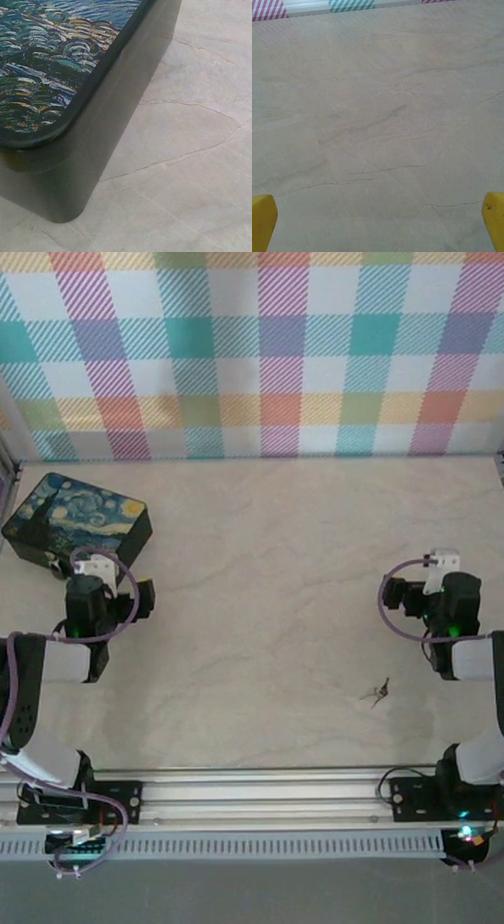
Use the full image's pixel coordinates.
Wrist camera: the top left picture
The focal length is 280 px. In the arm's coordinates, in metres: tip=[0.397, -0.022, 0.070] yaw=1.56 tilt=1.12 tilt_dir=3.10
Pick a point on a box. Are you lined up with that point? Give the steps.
Box: pixel (44, 48)
Spot straight below the gripper: (118, 249)
Gap right in the image ≈ -0.028 m
Gap up in the image ≈ 0.042 m
Image right, in the arm's axes = (cos(yaw), sin(yaw)) = (cos(1.56), sin(1.56)) = (0.011, 1.000)
Image up, in the arm's axes = (-sin(yaw), cos(yaw)) = (-1.000, 0.011)
Move = gap right * image right + gap up * image up = -0.028 * (0.011, 1.000) + 0.042 * (-1.000, 0.011) = (-0.042, -0.028) m
Goal = tip + move = (0.397, -0.022) + (-0.042, -0.028) = (0.355, -0.050) m
Length of the move = sqrt((-0.042)^2 + (-0.028)^2) = 0.050 m
Lined up (within 0.02 m)? 0.050 >= 0.02, so no
